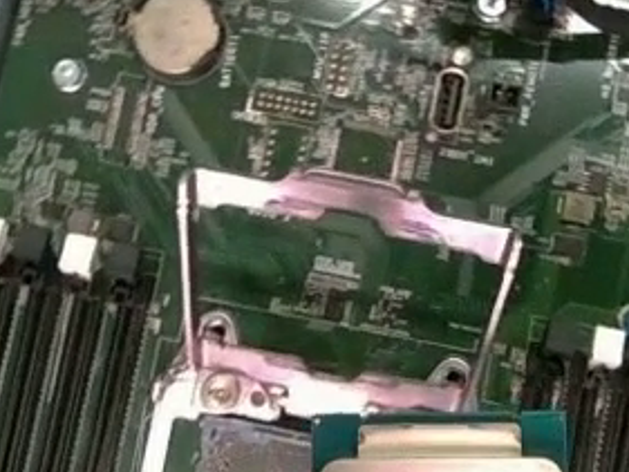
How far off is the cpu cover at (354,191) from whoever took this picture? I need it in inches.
Close to 8.2in.
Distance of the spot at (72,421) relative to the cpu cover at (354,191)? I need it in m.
Looks like 0.082m.
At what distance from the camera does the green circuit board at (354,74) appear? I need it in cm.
It's about 20.9cm away.
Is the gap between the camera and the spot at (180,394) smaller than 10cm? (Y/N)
N
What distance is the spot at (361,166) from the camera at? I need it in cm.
That's 20.8cm.
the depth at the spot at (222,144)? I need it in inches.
It's roughly 8.3in from the lens.
